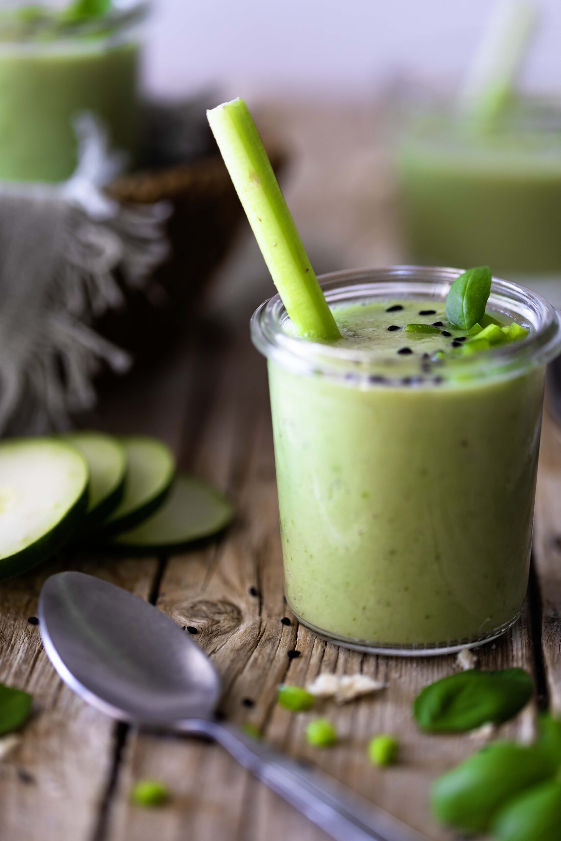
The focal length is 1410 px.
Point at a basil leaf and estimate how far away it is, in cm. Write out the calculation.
Location: (487, 784)
Endpoints: (434, 815), (542, 754)
Size in pixels = sqrt((542 - 434)^2 + (815 - 754)^2) = 124 px
True size ≈ 2.5 cm
Distance from the camera = focal length * true size / size in pixels = 1410 * 2.5 / 124 = 28.4 cm
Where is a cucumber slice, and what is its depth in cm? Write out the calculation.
Location: (180, 518)
Endpoints: (122, 547), (224, 496)
Size in pixels = sqrt((224 - 122)^2 + (547 - 496)^2) = 114 px
True size ≈ 3.3 cm
Distance from the camera = focal length * true size / size in pixels = 1410 * 3.3 / 114 = 40.8 cm
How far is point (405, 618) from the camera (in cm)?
33.5
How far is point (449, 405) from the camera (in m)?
0.314
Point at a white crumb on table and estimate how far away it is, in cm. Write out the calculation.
Location: (343, 686)
Endpoints: (306, 687), (385, 685)
Size in pixels = sqrt((385 - 306)^2 + (687 - 685)^2) = 79 px
True size ≈ 1.8 cm
Distance from the camera = focal length * true size / size in pixels = 1410 * 1.8 / 79 = 32.1 cm
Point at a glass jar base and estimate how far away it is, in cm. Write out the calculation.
Location: (409, 648)
Endpoints: (304, 626), (519, 618)
Size in pixels = sqrt((519 - 304)^2 + (626 - 618)^2) = 215 px
True size ≈ 5.2 cm
Distance from the camera = focal length * true size / size in pixels = 1410 * 5.2 / 215 = 34.1 cm
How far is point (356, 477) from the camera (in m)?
0.326
